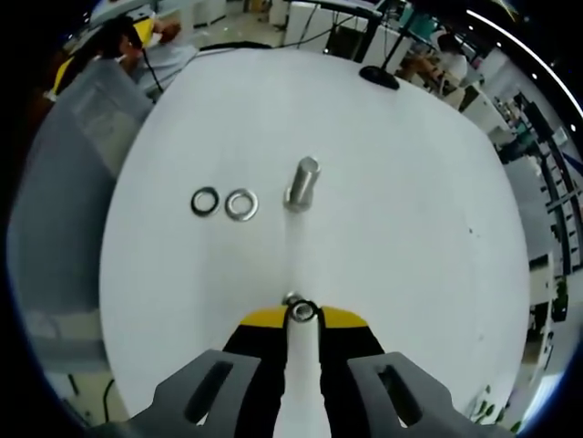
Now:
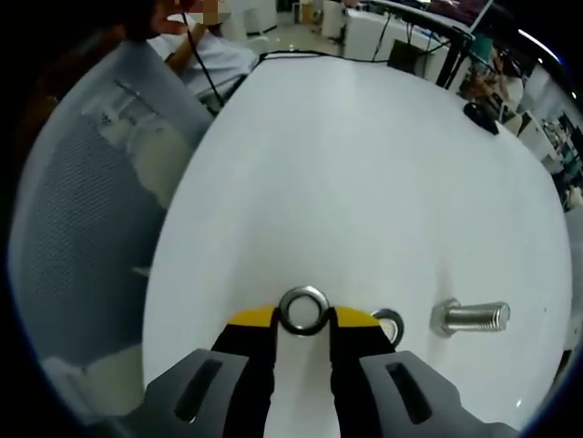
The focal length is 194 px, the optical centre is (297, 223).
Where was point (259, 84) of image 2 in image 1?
[186, 79]
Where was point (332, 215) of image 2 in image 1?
[214, 147]
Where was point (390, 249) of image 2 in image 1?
[249, 160]
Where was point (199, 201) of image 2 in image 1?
[143, 155]
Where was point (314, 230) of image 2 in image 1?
[203, 156]
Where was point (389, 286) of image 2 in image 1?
[248, 180]
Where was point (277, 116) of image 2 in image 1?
[193, 99]
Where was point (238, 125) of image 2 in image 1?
[168, 109]
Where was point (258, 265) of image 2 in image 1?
[171, 179]
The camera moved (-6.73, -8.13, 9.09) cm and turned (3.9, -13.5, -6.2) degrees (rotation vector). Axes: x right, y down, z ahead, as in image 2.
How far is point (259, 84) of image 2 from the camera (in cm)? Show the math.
Match in image 1: (186, 79)
Lens distortion: too large to triangulate
Depth ≈ 23.2 cm
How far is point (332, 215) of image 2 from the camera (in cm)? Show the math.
Match in image 1: (214, 147)
Lens distortion: too large to triangulate
Depth ≈ 14.7 cm
